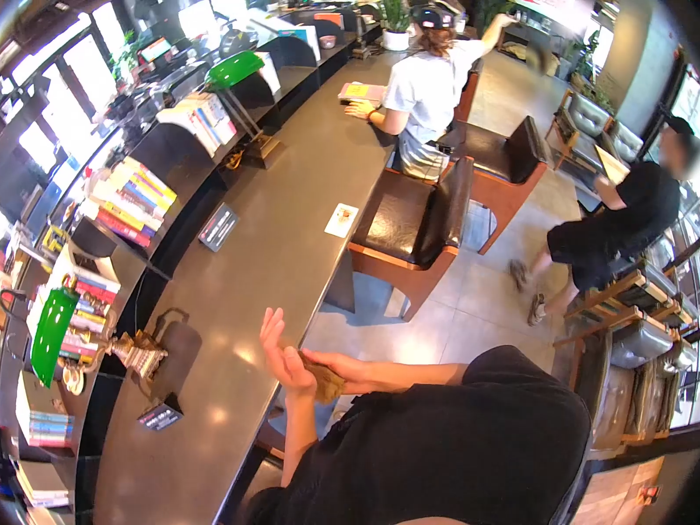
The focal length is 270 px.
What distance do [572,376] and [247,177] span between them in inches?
79.45

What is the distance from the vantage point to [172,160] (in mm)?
751

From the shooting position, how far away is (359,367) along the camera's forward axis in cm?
43.8

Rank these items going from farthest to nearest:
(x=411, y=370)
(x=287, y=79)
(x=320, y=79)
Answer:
1. (x=320, y=79)
2. (x=287, y=79)
3. (x=411, y=370)

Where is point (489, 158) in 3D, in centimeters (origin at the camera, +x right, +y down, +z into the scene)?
(76.7, -56.7, 124.7)

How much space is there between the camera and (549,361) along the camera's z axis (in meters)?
1.413

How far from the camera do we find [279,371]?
0.367 metres

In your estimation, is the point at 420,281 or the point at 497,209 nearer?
the point at 420,281

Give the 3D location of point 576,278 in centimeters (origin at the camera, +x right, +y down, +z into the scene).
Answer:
(138.0, 9.0, 119.2)

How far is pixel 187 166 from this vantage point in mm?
779

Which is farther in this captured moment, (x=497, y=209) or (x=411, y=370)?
(x=497, y=209)

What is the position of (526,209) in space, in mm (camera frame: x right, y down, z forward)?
(1664, -494, 2091)

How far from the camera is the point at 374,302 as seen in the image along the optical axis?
160.2cm

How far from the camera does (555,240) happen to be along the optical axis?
1.188 m

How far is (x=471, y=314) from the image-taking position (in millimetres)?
1694

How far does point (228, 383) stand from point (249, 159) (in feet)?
2.795

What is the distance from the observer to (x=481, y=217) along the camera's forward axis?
1817 mm

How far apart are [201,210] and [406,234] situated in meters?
0.823

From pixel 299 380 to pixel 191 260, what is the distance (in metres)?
0.698

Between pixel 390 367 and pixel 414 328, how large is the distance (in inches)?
47.12

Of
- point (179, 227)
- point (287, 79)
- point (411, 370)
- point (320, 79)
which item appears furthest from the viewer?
point (320, 79)

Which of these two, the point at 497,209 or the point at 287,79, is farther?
the point at 497,209

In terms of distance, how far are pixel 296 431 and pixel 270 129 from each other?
1.141 metres
